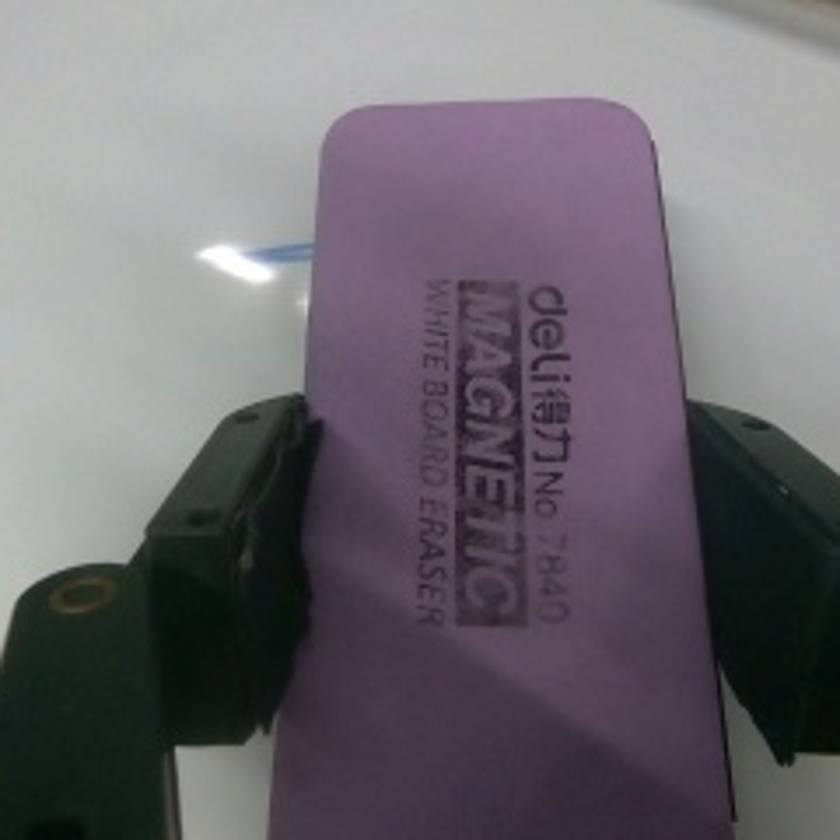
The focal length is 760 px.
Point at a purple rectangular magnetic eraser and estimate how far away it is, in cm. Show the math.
Position in the image: (502, 708)
Opposite edges: (316, 470), (687, 470)
Size in the image = 687 - 316 = 371 px
True size ~ 4.2 cm
Distance = focal length * true size / size in the image = 760 * 4.2 / 371 = 8.6 cm
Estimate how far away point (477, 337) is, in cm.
9.0
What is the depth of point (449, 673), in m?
0.080
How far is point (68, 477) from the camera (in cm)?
12.8
